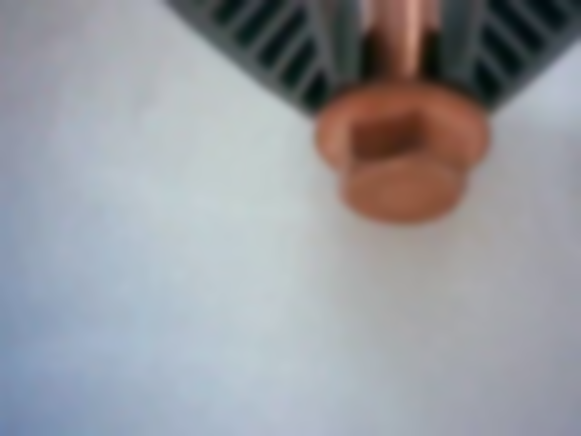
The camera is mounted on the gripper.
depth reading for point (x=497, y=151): 0.126 m
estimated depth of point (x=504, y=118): 0.121 m
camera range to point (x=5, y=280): 0.155 m
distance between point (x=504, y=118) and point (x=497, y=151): 0.010 m
